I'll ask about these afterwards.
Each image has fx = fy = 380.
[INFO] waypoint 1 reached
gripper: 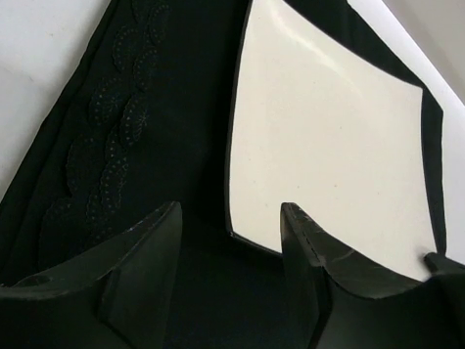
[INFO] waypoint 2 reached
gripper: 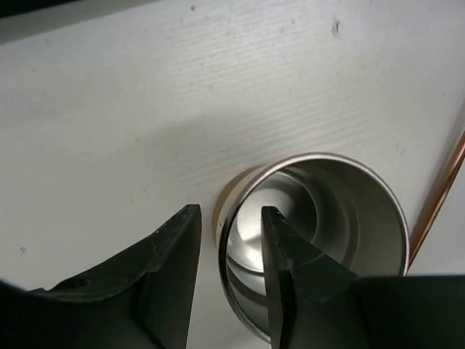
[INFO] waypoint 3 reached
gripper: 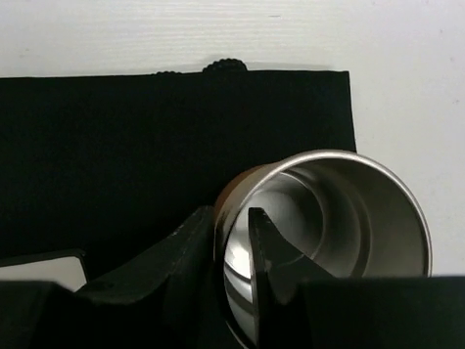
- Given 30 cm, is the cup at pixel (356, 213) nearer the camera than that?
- yes
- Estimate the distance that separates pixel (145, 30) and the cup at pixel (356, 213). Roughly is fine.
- around 15 cm
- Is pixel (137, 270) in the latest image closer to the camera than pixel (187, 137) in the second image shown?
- yes
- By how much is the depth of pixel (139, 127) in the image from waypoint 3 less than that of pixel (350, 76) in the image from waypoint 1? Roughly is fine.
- 17 cm
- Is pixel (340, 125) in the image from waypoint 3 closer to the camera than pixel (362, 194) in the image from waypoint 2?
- no
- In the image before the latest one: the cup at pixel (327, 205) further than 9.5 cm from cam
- yes
